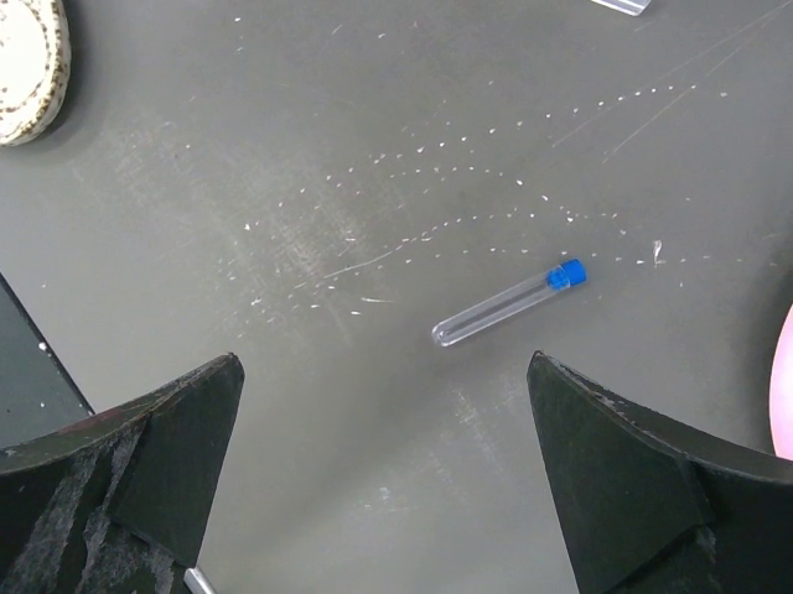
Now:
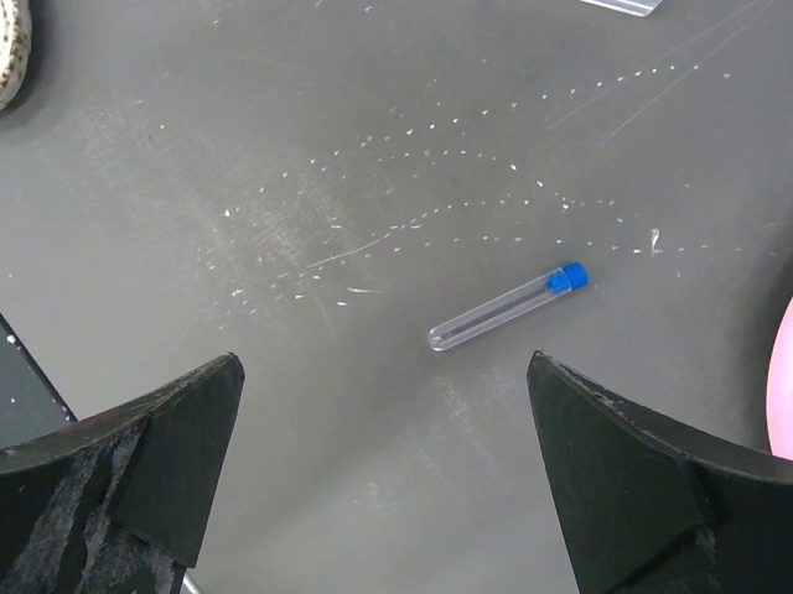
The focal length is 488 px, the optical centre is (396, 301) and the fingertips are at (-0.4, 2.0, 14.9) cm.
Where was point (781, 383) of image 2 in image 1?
[783, 387]
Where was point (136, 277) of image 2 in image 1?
[161, 288]
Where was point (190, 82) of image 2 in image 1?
[214, 105]
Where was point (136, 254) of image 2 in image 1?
[161, 266]
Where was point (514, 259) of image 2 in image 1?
[521, 270]
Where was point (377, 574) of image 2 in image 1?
[389, 580]
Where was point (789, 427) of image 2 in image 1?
[791, 430]
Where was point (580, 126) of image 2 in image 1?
[583, 143]
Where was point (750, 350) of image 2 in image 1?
[754, 358]
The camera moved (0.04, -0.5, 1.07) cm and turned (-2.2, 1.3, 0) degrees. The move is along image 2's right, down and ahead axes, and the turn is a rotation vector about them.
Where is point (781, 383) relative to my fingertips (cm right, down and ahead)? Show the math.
Same point in image 1: (783, 387)
Lens distortion: small
Without the rotation = (783, 387) rotated by (2.2, -1.3, 0) degrees = (763, 366)
Shift in x = 763 − 781 = -18 px
Pixels from centre = 763 − 396 = 367 px
Depth = (focal length × move right − pixels from centre × move ahead) / shift = (488 × 0.04 − 367 × 1.07) / (-18) = (19.52 − 392.69) / (-18) = -373.17 / (-18) = 20.7 cm
Right of the camera ≈ 16.6 cm
Down from the camera ≈ 3.6 cm
From the fingertips = (right, down, depth) − fingertips = (16.6, 3.6, 20.7) − (-0.4, 2.0, 14.9) = (17.0, 1.6, 5.8) cm
Is that point where the fingertips would close? no
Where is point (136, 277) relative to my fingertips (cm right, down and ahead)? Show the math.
Same point in image 1: (161, 288)
Lens distortion: small
Without the rotation = (161, 288) rotated by (2.2, -1.3, 0) degrees = (147, 269)
Shift in x = 147 − 136 = 11 px
Pixels from centre = 147 − 396 = -249 px
Depth = (focal length × move right − pixels from centre × move ahead) / shift = (488 × 0.04 − (-249) × 1.07) / 11 = (19.52 − (-266.43)) / 11 = 285.95 / 11 = 26.0 cm
Right of the camera = (x − centre x) × depth / focal length = (136 − 396) × 26.0 / 488 = -13.9 cm
Down from the camera = (y − centre y) × depth / focal length = (277 − 301) × 26.0 / 488 = -1.3 cm
From the fingertips = (right, down, depth) − fingertips = (-13.9, -1.3, 26.0) − (-0.4, 2.0, 14.9) = (-13.5, -3.3, 11.1) cm
Is that point where the fingertips would close? no
